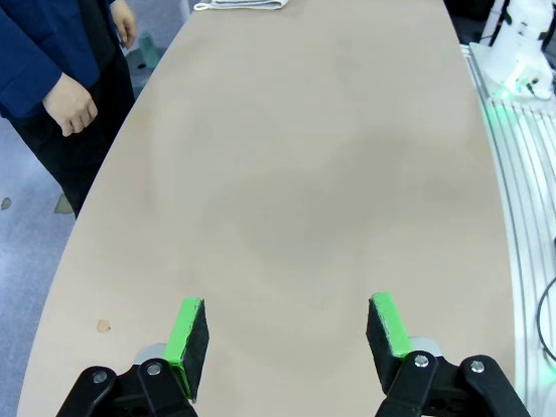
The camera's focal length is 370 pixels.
more distant of point (297,359) / point (173,59) - point (173,59)
range delta point (469,264) minus point (215,400) - 6.4 cm
point (423,303) distance from viewpoint - 39.1 cm
depth reading for point (206,361) - 37.0 cm
line length point (206,361) to point (469,264) - 33.5 cm
